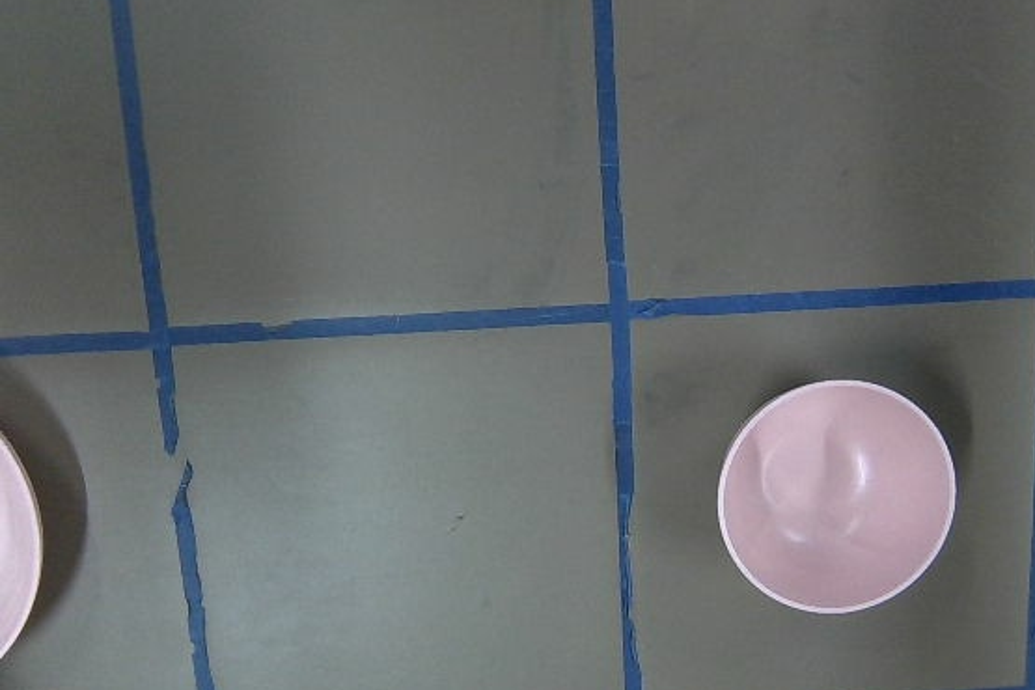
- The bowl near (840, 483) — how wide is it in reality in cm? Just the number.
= 11.6
